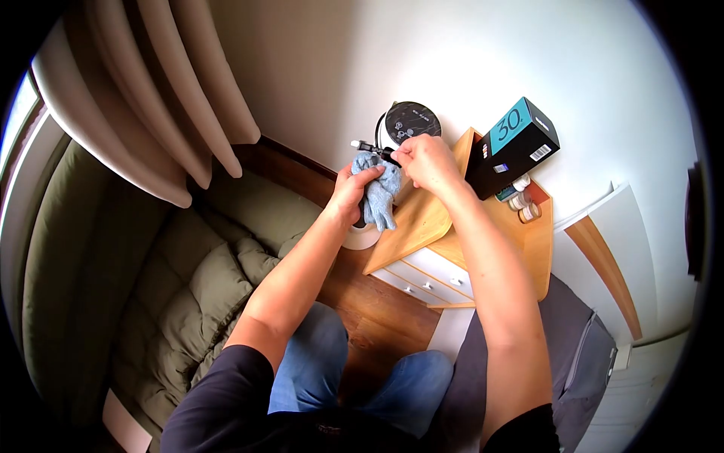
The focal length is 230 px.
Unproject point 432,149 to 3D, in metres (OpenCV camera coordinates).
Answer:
(0.122, -0.108, 0.318)

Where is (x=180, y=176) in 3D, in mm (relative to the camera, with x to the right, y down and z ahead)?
(-498, -132, 540)

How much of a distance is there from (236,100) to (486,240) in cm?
60.5

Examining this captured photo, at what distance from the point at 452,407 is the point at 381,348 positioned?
414 millimetres

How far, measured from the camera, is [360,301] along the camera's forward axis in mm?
854

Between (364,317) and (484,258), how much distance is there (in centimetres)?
66.0

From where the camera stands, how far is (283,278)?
345mm

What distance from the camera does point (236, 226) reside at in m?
0.736

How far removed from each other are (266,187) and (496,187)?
2.263ft

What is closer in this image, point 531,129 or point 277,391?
point 531,129

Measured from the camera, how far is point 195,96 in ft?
1.150

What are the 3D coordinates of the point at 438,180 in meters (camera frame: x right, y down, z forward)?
(0.125, -0.058, 0.313)

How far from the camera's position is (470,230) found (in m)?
0.287

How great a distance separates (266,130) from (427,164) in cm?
82.1

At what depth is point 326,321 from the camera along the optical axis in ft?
1.375

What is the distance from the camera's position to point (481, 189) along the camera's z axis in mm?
468

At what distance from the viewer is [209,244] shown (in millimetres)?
659

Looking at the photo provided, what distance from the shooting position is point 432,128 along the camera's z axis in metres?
0.423

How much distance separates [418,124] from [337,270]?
1.994 ft
